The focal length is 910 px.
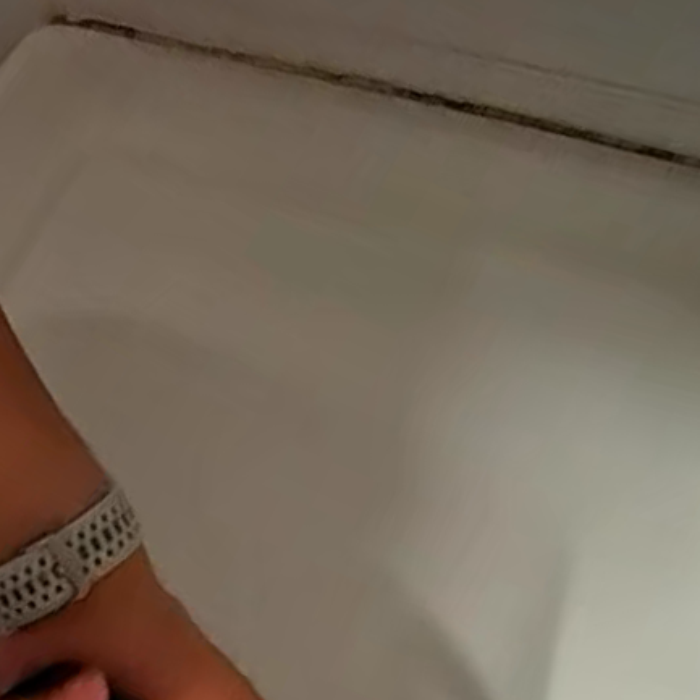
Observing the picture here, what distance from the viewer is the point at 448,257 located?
450 mm

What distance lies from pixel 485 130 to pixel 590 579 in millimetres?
216

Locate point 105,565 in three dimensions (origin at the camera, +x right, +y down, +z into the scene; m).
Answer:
(-0.087, 0.076, 0.322)

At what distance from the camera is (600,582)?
399mm

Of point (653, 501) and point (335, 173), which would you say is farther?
point (335, 173)

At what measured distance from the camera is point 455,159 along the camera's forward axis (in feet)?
1.484

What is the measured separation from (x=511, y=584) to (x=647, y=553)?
60 mm

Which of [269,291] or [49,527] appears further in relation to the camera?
[269,291]

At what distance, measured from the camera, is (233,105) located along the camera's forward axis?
0.471 m

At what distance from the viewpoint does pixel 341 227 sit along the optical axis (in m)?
0.467

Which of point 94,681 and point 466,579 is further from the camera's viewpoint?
point 466,579

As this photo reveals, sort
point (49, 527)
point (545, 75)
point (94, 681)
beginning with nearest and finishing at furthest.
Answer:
point (94, 681) → point (49, 527) → point (545, 75)

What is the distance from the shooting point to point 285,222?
0.471 meters

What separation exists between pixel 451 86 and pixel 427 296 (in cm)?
11.0

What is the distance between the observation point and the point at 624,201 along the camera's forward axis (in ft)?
1.498

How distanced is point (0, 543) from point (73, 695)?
63 mm

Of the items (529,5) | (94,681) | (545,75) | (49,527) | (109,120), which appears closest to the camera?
(94,681)

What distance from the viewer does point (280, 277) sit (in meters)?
0.477

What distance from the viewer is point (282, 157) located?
1.529 feet

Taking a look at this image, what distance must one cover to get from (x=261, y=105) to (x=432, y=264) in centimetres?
12.1

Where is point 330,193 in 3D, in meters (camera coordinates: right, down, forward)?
(-0.010, -0.081, 0.467)

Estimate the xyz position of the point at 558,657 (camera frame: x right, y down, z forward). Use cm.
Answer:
(8.8, 13.0, 39.8)

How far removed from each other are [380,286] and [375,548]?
131 mm
